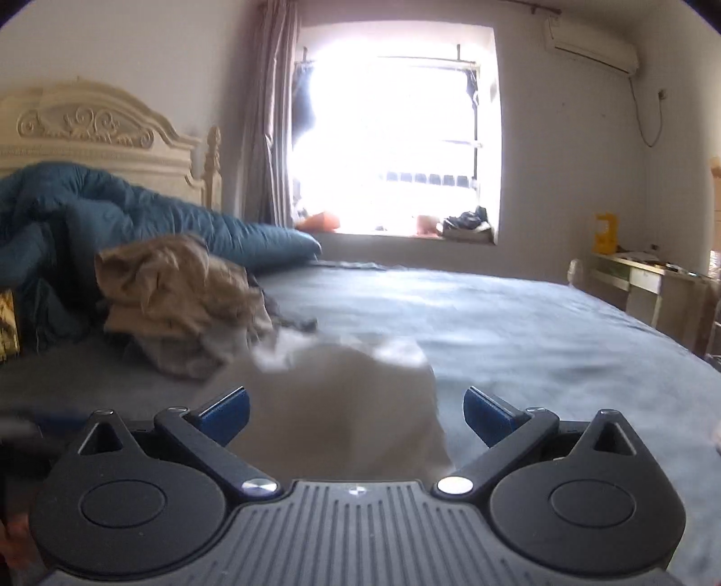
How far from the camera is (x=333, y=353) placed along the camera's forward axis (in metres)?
0.23

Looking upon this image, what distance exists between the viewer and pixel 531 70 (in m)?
1.67

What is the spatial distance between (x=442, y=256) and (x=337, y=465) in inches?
81.88

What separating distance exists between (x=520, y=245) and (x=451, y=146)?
46.20 inches

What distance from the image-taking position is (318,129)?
2368 mm

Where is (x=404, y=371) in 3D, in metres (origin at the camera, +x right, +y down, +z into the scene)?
(0.035, 0.045, 0.251)

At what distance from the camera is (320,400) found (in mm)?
218

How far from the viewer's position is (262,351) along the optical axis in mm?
242

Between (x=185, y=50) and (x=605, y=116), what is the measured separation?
2.77 metres

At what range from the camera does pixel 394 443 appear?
0.748ft

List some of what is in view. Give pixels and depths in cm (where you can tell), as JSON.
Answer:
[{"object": "desk", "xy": [644, 275], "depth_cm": 129.2}, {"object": "blue duvet", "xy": [112, 211], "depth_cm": 71.9}, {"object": "bright window", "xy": [392, 139]}]

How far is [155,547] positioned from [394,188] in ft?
9.67

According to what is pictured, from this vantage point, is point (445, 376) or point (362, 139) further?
point (362, 139)

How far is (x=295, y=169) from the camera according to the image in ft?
7.43

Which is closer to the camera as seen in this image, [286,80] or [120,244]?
[120,244]

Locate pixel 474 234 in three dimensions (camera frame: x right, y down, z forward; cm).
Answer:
(78.7, -53.0, 217.8)

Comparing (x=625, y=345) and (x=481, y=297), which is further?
(x=481, y=297)

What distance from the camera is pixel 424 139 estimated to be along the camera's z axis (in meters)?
2.54
